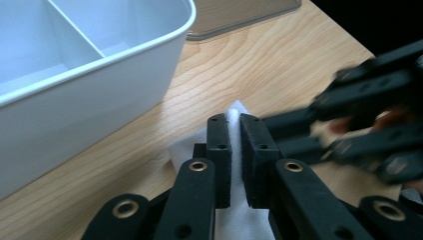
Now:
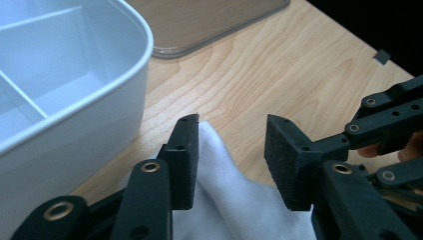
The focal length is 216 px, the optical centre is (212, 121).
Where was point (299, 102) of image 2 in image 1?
[303, 92]
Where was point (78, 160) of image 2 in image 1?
[124, 102]
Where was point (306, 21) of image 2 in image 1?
[315, 23]
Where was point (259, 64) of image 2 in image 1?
[270, 55]
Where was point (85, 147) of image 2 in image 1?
[132, 91]
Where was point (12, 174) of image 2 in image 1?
[90, 93]
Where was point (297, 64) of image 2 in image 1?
[304, 59]
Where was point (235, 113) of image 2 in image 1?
[247, 93]
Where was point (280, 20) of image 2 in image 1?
[291, 19]
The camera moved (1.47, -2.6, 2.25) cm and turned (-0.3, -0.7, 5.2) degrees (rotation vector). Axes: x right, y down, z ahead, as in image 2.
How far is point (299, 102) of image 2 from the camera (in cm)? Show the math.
Same point in image 1: (303, 92)
Lens distortion: small
With the camera's turn undone = (303, 92) rotated by (0.3, 0.7, -5.2) degrees = (303, 82)
Shift in y = 82 - 102 = -20 px
Pixels from centre = 82 - 121 = -39 px
Depth = (focal length * move down - pixels from centre * move ahead) / shift = (216 * (-2.6) - (-39) * 2.25) / (-20) = (-561.6 - (-87.75)) / (-20) = -473.85 / (-20) = 23.7 cm
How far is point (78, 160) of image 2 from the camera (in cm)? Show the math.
Same point in image 1: (124, 102)
Lens distortion: small
With the camera's turn undone = (124, 102) rotated by (0.3, 0.7, -5.2) degrees = (126, 109)
Shift in y = 109 - 160 = -51 px
Pixels from centre = 109 - 121 = -12 px
Depth = (focal length * move down - pixels from centre * move ahead) / shift = (216 * (-2.6) - (-12) * 2.25) / (-51) = (-561.6 - (-27)) / (-51) = -534.6 / (-51) = 10.5 cm
